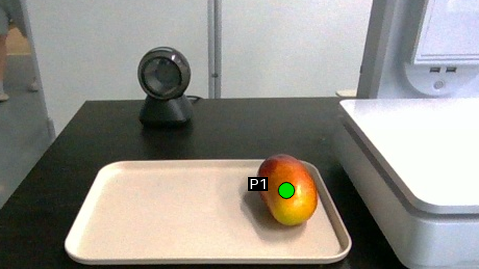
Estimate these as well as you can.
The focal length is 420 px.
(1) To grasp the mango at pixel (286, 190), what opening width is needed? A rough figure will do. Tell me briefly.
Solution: Roughly 6 cm.
